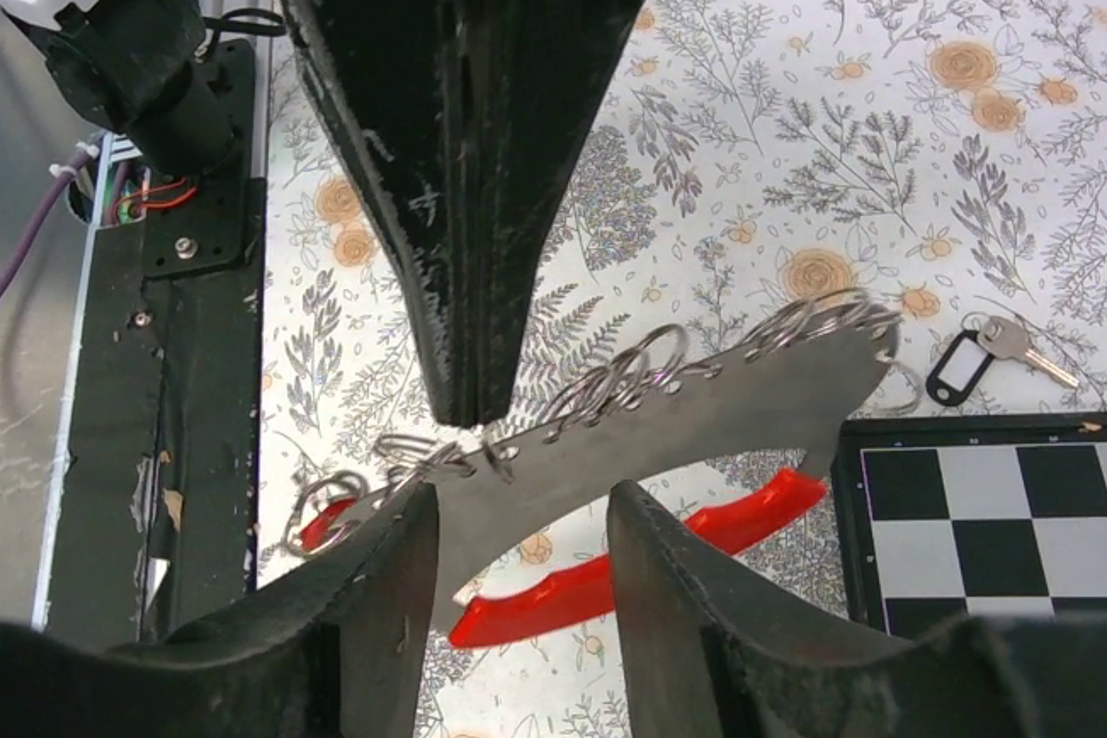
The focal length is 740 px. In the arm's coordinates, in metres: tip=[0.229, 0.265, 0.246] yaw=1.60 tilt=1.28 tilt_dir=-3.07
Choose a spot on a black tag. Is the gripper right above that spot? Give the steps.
Black tag: pixel (966, 359)
Spot straight below the gripper: (593, 626)
Offset right in the image ≈ 0.205 m
Offset up in the image ≈ 0.133 m
Image right, in the arm's axes = (cos(yaw), sin(yaw)) = (cos(1.60), sin(1.60)) = (-0.029, 1.000)
Image up, in the arm's axes = (-sin(yaw), cos(yaw)) = (-1.000, -0.029)
Move = offset right × image right + offset up × image up = 0.205 × (-0.029, 1.000) + 0.133 × (-1.000, -0.029) = (-0.139, 0.201) m
Goal = tip + move = (0.229, 0.265) + (-0.139, 0.201) = (0.090, 0.466) m
Distance to move = √((-0.139)² + 0.201²) = 0.244 m
Lined up (within 0.02 m)? 0.244 ≥ 0.02, so no
